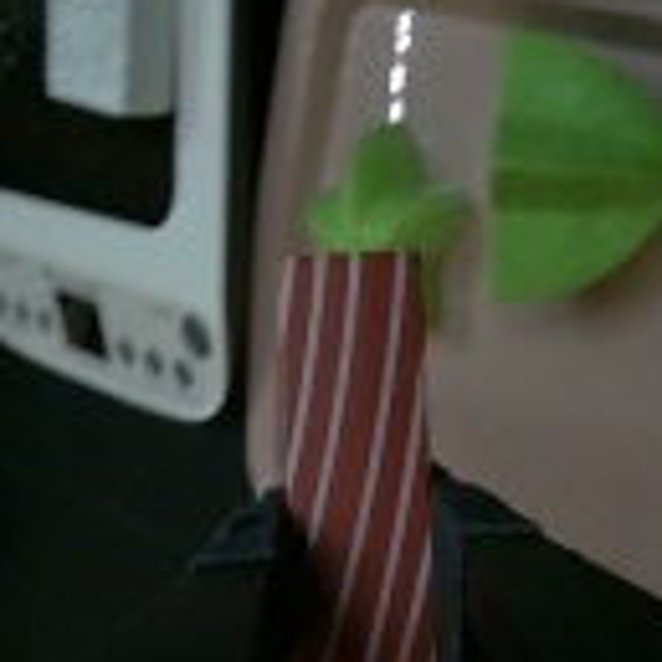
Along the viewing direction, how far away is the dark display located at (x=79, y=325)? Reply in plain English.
Seen from the camera, the dark display located at (x=79, y=325) lies at a depth of 0.320 m.
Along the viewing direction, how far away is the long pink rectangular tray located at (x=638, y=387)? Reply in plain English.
Seen from the camera, the long pink rectangular tray located at (x=638, y=387) lies at a depth of 0.223 m.
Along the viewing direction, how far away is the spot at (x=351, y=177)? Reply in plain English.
Seen from the camera, the spot at (x=351, y=177) lies at a depth of 0.234 m.
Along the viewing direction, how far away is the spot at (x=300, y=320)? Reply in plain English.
Seen from the camera, the spot at (x=300, y=320) lies at a depth of 0.129 m.
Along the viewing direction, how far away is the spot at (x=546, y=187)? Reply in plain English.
Seen from the camera, the spot at (x=546, y=187) lies at a depth of 0.195 m.
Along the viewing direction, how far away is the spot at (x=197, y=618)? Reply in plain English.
Seen from the camera, the spot at (x=197, y=618) lies at a depth of 0.098 m.
